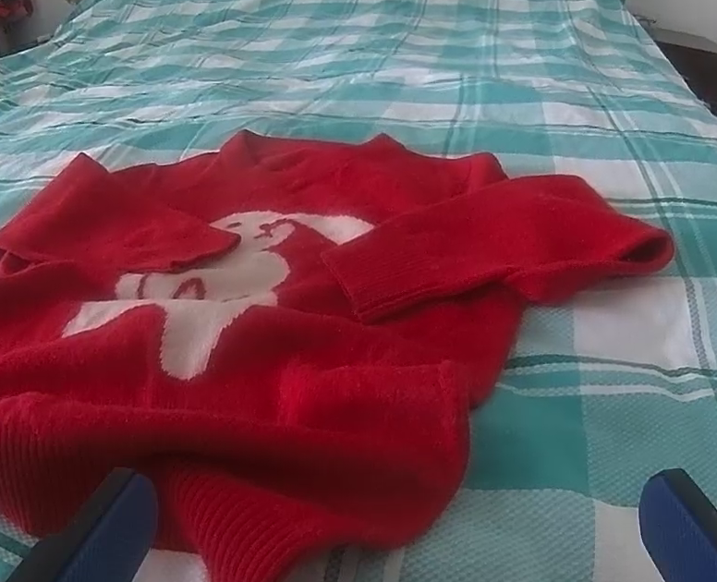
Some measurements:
Which sits in front relative to the camera, the point at (370, 232) or the point at (336, 395)? Return JSON.

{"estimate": "point at (336, 395)"}

Which sits in front relative to the camera, the point at (2, 40) or the point at (367, 387)? Return JSON.

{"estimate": "point at (367, 387)"}

Which sits in front relative to the camera, the point at (440, 292) or the point at (74, 359)? Return JSON.

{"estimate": "point at (74, 359)"}

